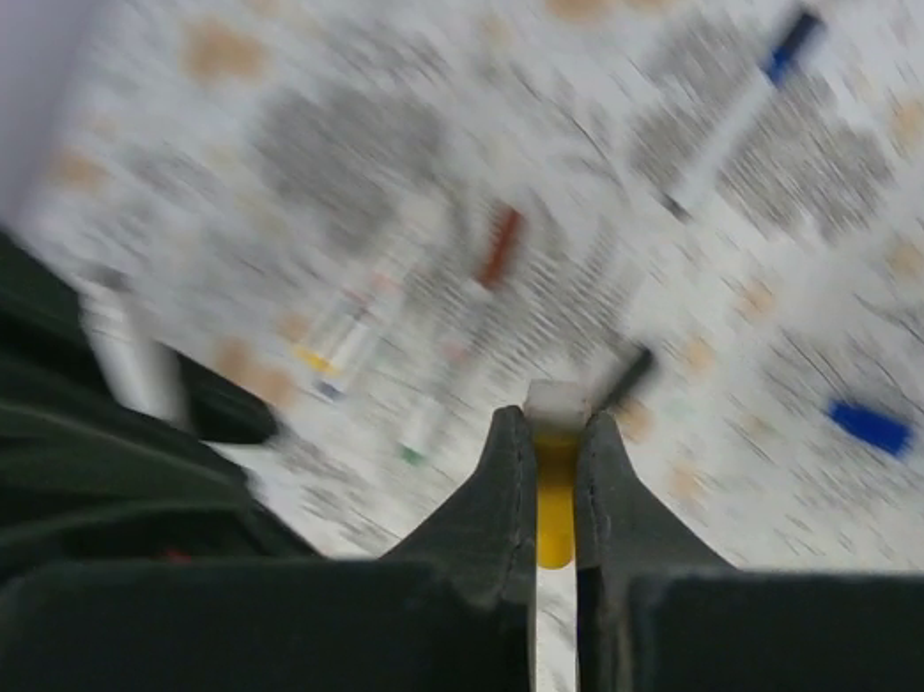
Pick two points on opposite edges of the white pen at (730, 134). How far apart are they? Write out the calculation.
Physical size ≈ 10.3 cm
Opposite edges: (674, 213), (816, 14)
Size in pixels = √((816 - 674)² + (213 - 14)²) = 244 px
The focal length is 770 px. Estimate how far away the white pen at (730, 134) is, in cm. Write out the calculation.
Depth = focal length · physical size / size in pixels = 770 · 10.3 / 244 = 32.5 cm
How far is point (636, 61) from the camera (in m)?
0.371
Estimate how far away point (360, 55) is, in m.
0.451
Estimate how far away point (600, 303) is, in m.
0.367
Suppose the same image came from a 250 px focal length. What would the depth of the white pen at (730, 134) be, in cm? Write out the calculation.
Depth = focal length · physical size / size in pixels = 250 · 10.3 / 244 = 10.6 cm
